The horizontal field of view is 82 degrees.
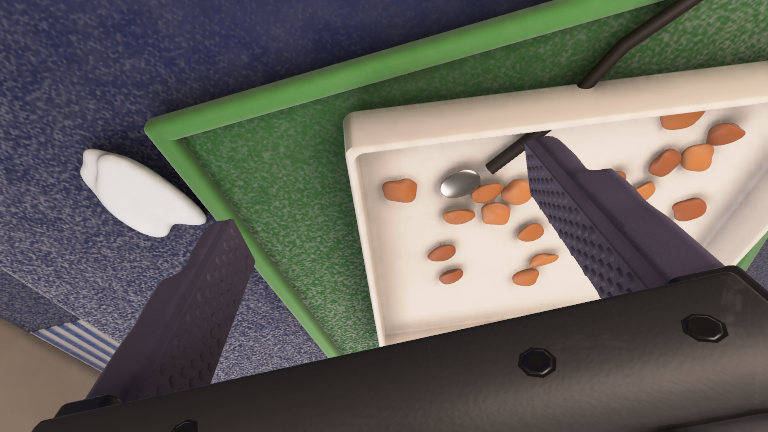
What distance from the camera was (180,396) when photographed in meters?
0.069

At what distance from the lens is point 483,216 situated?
467mm

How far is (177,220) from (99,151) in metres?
0.099

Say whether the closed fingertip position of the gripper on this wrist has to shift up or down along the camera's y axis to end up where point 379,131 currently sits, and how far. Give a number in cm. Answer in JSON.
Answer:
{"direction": "up", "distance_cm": 6.2}

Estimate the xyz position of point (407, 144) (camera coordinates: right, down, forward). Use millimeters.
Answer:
(18, -54, 332)

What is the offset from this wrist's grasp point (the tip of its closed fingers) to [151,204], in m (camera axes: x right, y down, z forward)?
(-0.226, -0.008, 0.276)

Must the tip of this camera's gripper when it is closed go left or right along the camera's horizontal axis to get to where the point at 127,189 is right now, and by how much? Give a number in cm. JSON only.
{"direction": "left", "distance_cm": 23.8}

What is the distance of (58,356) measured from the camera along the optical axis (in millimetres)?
2001

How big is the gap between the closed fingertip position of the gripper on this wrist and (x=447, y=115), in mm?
216

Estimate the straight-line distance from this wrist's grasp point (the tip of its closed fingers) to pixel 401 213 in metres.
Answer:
0.305

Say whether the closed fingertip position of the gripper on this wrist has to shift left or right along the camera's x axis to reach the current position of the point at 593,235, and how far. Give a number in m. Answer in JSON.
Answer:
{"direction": "right", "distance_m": 0.048}

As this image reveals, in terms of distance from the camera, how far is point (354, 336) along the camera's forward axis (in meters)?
0.666

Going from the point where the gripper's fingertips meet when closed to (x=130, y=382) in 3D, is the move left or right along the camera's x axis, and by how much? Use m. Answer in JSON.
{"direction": "left", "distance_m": 0.053}

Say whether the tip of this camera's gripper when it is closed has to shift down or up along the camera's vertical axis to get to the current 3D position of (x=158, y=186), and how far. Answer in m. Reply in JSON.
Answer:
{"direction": "up", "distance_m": 0.024}

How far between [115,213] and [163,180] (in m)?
0.072

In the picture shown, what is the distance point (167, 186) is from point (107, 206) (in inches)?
2.75

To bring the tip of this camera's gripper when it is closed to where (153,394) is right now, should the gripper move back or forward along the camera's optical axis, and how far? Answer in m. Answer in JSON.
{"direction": "back", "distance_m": 0.058}

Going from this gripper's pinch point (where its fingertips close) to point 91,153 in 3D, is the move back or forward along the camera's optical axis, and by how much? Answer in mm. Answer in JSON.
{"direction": "forward", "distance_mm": 236}

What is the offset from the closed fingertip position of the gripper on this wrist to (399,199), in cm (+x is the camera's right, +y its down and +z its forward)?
(1.6, -1.2, 27.4)

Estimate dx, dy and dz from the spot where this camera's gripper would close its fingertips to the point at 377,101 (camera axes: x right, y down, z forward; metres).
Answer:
(-0.004, -0.094, 0.221)
